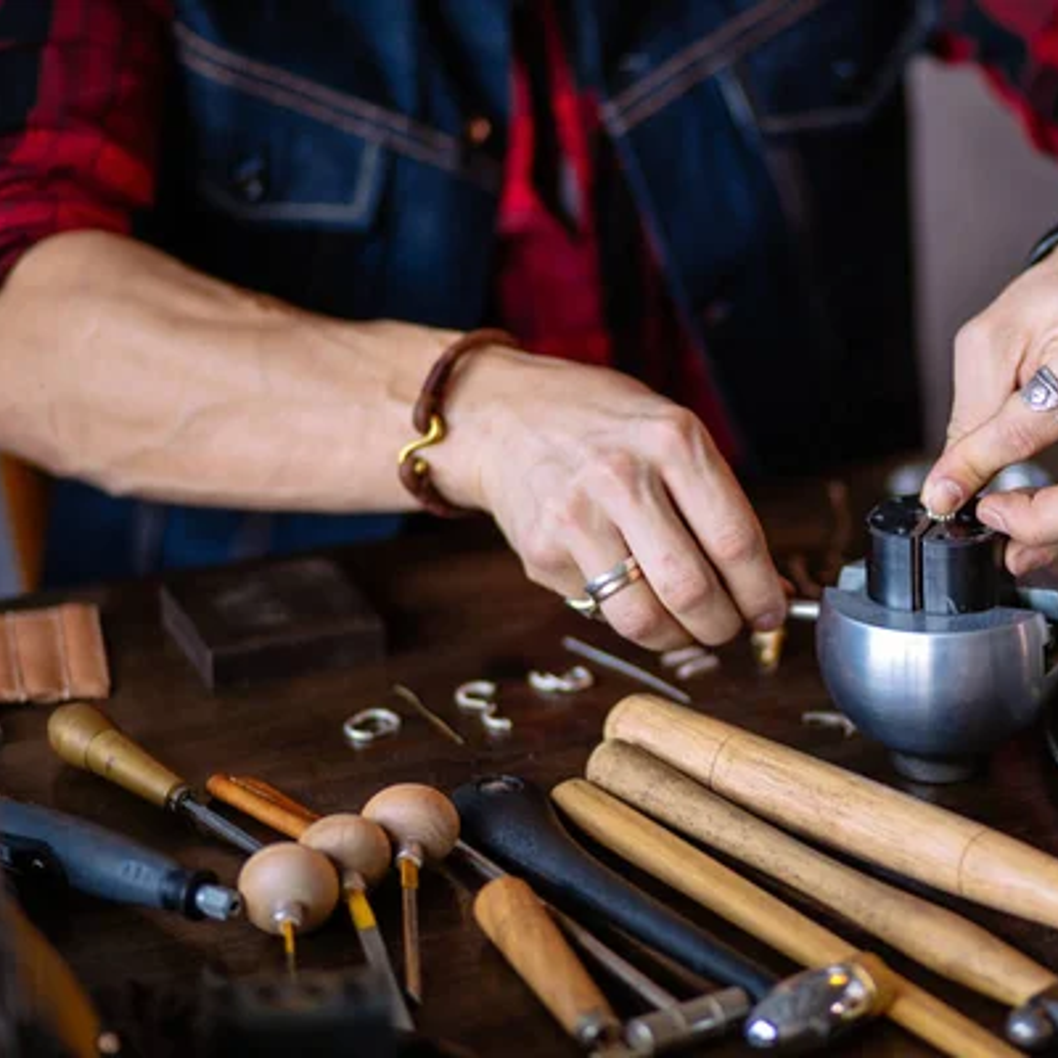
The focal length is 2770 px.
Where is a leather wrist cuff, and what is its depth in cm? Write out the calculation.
Location: (437, 424)
Edge pixels: (421, 506), (466, 334)
Size in the image = √((466 − 421)² + (506 − 334)²) = 178 px
Physical size ≈ 6.4 cm
Distance from the camera = focal length × physical size / size in the image = 2770 × 6.4 / 178 = 99.6 cm
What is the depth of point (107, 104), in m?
1.122
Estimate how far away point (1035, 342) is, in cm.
96.0
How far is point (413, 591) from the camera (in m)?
1.064
